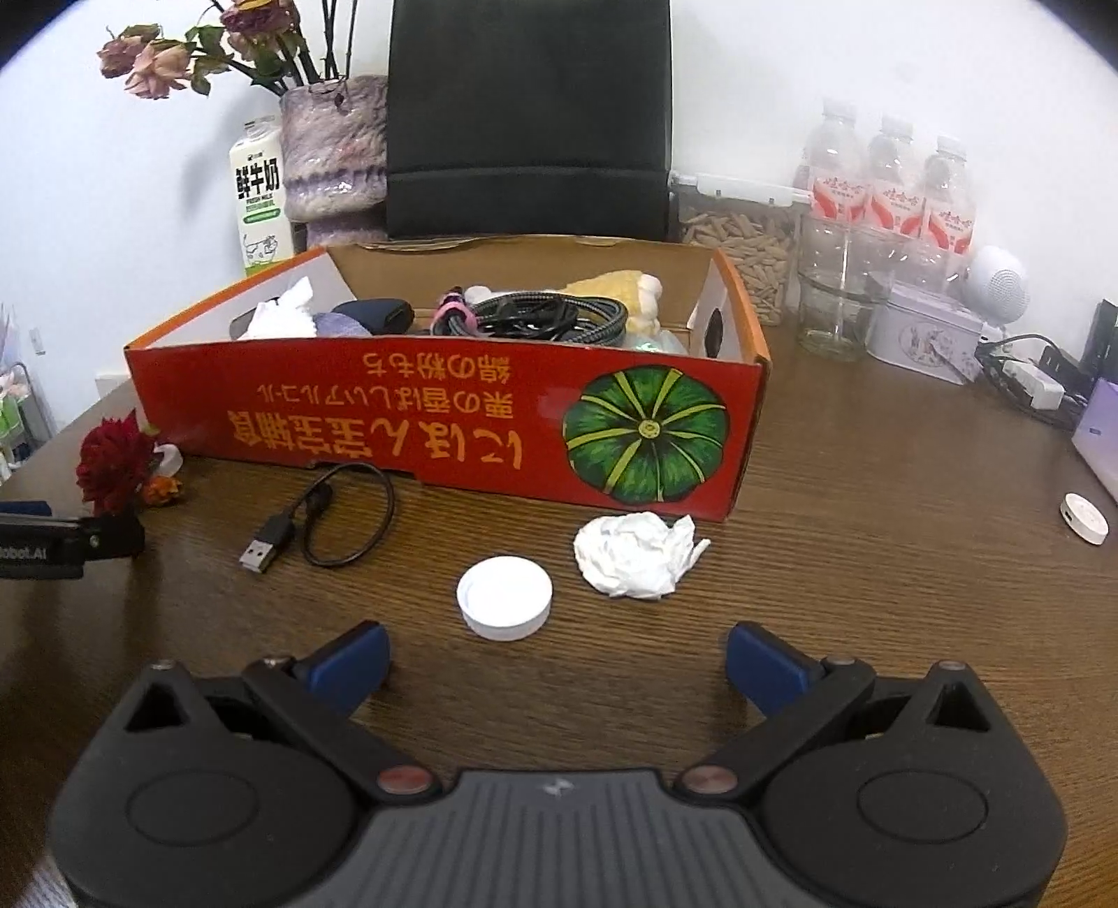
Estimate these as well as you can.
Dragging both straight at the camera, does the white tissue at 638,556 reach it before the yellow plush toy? yes
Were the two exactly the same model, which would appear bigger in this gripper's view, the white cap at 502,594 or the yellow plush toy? the white cap
